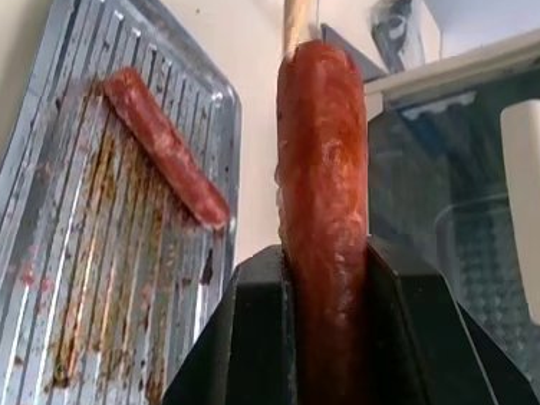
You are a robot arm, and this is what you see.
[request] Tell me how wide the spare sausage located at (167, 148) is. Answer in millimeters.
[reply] Around 18 millimeters across.
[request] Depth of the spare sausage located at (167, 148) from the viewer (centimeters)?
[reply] It's 25.8 centimeters away.
